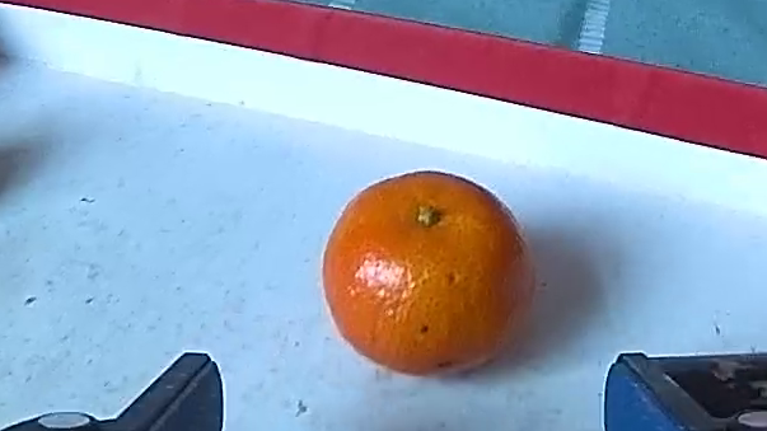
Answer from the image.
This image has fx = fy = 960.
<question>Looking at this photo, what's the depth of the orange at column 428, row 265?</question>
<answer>18.3 centimetres</answer>
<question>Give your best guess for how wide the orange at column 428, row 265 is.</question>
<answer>4.2 centimetres</answer>
